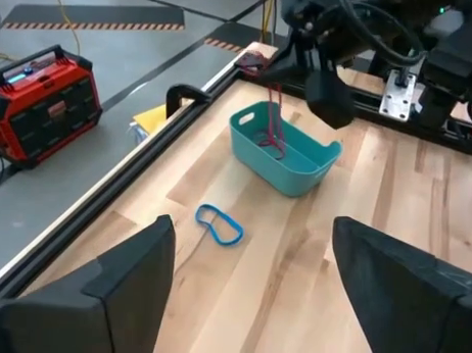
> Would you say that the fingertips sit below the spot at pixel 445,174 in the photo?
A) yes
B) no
A)
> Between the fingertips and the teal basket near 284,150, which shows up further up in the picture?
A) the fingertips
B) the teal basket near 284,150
B)
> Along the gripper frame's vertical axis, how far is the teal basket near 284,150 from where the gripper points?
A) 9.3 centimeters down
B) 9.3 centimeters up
A)
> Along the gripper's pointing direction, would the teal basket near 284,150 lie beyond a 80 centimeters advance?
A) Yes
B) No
B)
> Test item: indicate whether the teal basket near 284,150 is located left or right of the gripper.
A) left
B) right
B)
